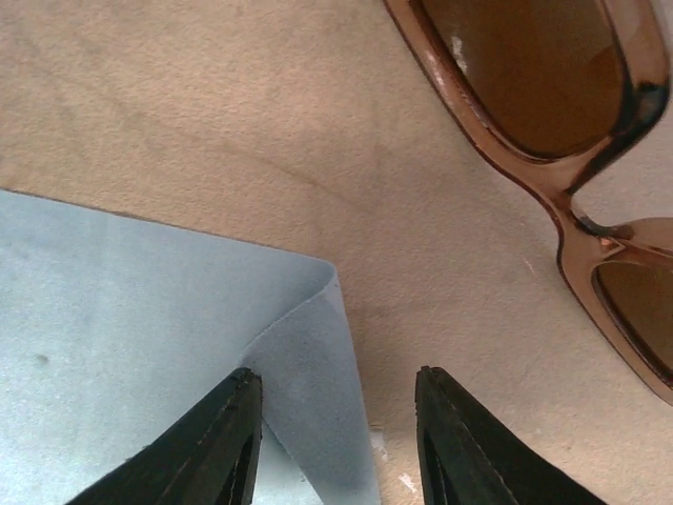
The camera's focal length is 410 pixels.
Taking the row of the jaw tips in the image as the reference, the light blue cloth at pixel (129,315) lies above it.
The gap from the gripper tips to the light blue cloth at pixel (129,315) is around 5 cm.
